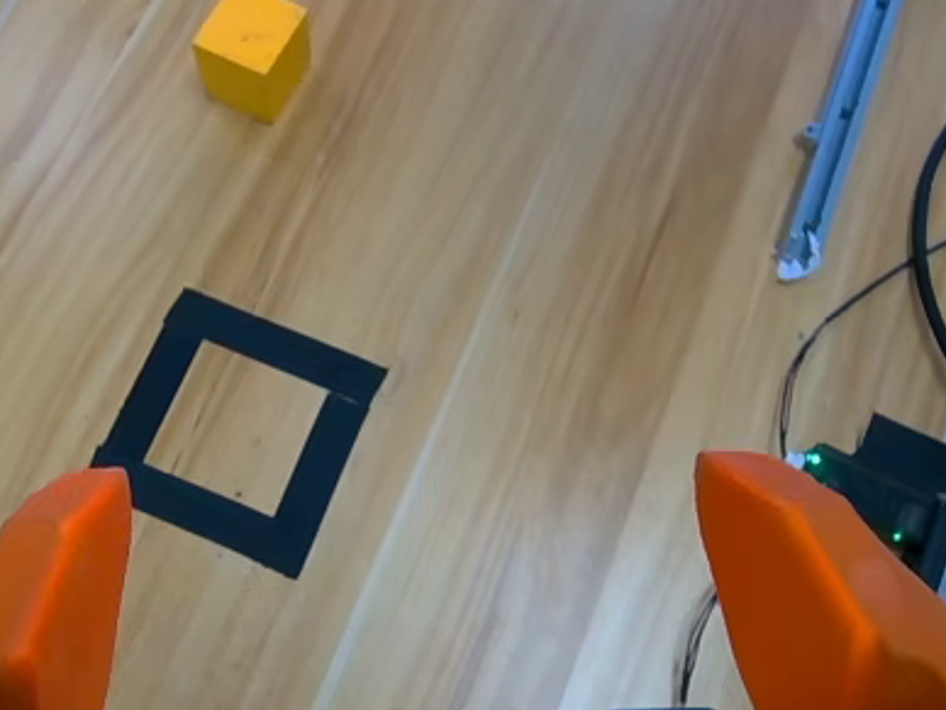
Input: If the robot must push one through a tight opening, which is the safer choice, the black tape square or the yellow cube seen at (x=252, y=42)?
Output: the yellow cube
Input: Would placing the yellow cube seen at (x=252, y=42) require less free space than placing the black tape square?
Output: yes
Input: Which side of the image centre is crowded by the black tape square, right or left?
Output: left
